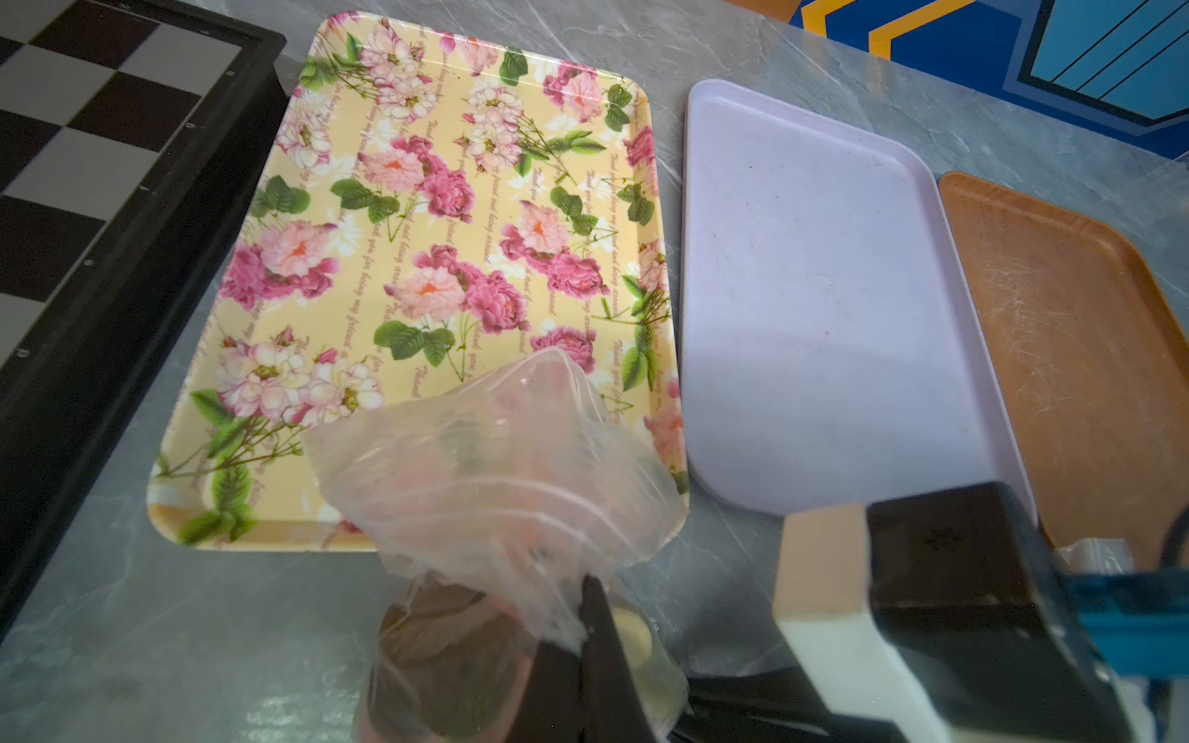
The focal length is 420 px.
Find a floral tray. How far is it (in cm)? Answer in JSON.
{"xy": [452, 230], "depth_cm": 23.1}
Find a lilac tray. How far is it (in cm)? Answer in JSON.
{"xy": [844, 400], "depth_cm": 25.1}
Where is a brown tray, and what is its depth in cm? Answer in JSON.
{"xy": [1071, 344], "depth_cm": 32.2}
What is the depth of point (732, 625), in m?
0.19
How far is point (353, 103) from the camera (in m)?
0.25
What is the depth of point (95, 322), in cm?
14.8
